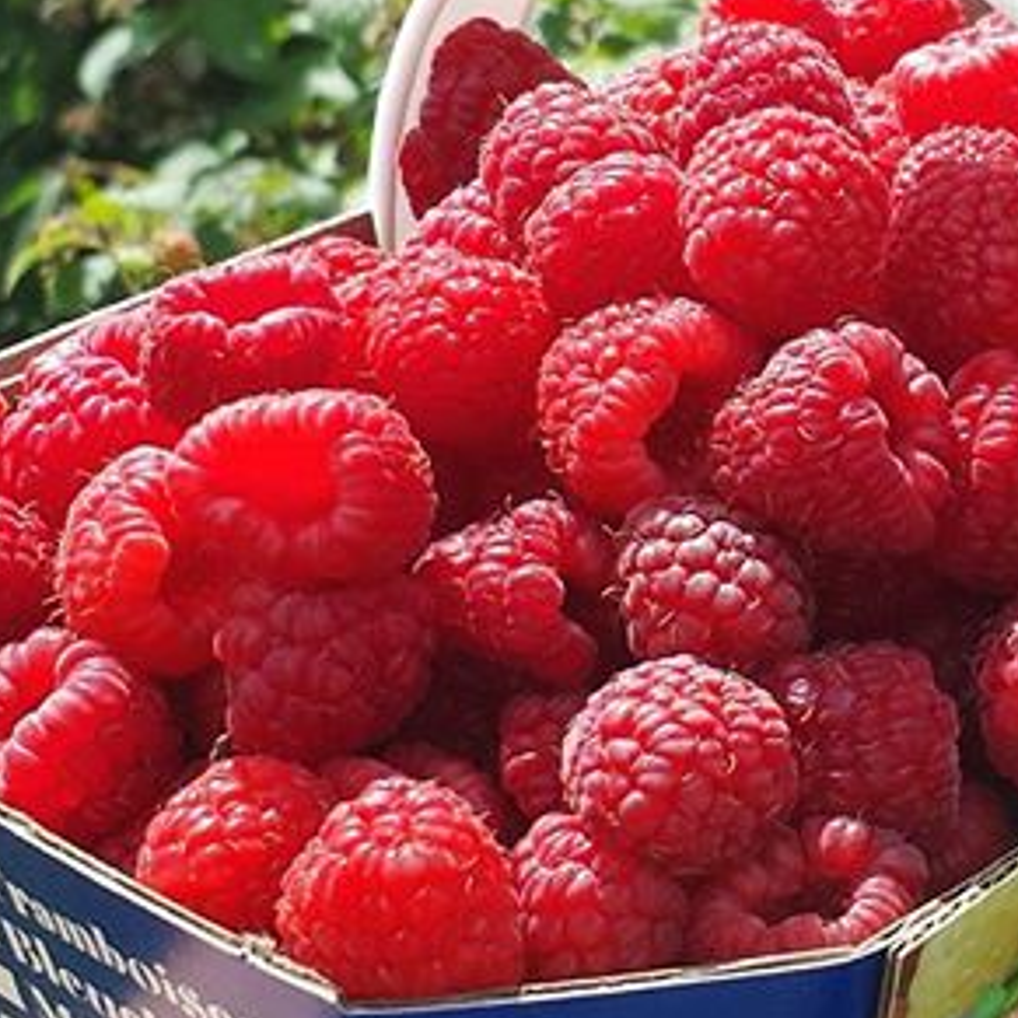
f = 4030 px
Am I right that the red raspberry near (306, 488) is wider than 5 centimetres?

Nope

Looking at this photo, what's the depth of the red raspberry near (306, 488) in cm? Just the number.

37.3

